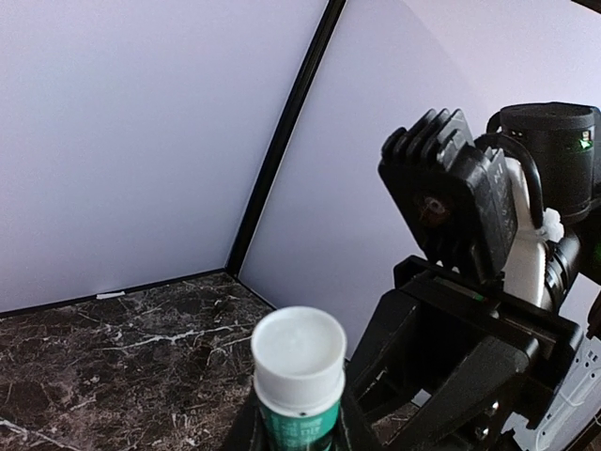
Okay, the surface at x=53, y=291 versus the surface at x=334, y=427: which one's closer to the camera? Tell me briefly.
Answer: Going with the surface at x=334, y=427.
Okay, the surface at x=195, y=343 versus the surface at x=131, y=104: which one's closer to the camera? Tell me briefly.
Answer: Going with the surface at x=131, y=104.
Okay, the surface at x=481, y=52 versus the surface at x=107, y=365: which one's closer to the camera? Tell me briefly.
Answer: Going with the surface at x=107, y=365.
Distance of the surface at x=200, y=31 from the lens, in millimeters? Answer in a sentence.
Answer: It's about 483 millimetres away.
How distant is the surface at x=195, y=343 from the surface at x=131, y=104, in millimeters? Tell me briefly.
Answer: Approximately 427 millimetres.
